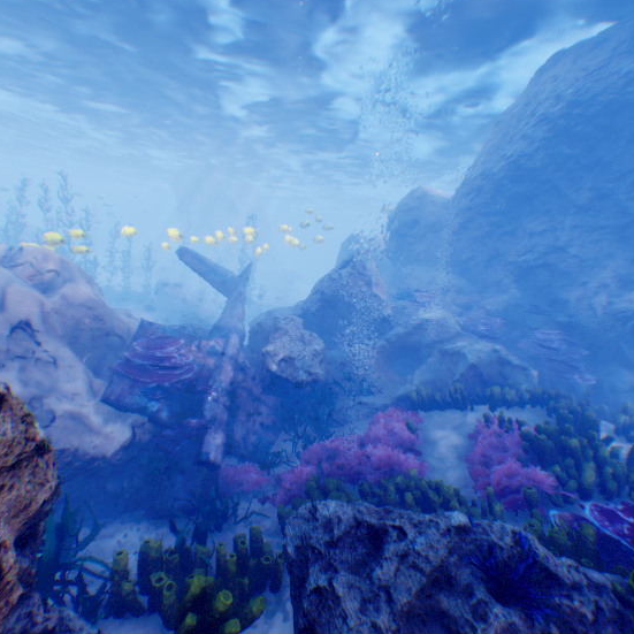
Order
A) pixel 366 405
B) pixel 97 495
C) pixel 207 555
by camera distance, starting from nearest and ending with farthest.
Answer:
1. pixel 207 555
2. pixel 97 495
3. pixel 366 405

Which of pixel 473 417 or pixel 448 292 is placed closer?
pixel 473 417

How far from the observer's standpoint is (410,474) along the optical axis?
20.7ft

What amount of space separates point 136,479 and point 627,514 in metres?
8.20

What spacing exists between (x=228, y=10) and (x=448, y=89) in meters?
9.80

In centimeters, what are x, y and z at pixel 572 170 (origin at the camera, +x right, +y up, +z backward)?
(866, 498, -1275)

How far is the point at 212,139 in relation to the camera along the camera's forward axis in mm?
28282

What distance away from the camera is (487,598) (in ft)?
9.57

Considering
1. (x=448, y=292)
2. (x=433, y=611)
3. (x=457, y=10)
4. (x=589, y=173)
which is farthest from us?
(x=448, y=292)

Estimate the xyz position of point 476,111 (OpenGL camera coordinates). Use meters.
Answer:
(7.94, 10.27, -18.51)

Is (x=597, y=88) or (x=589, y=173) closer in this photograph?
(x=597, y=88)

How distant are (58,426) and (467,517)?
6.74 metres

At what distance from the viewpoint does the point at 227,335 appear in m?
11.1

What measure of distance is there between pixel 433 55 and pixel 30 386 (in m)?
16.6

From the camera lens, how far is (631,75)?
1105 centimetres

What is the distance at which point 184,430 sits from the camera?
8144mm

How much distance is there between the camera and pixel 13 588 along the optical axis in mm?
2339

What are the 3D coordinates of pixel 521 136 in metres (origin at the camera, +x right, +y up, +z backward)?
(7.27, 6.44, -13.29)

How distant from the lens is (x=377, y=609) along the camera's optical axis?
2.92m

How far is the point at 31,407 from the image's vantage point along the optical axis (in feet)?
21.1

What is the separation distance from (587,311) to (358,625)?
1236 centimetres

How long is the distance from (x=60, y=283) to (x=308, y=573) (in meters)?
8.86

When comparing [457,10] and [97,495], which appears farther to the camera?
[457,10]
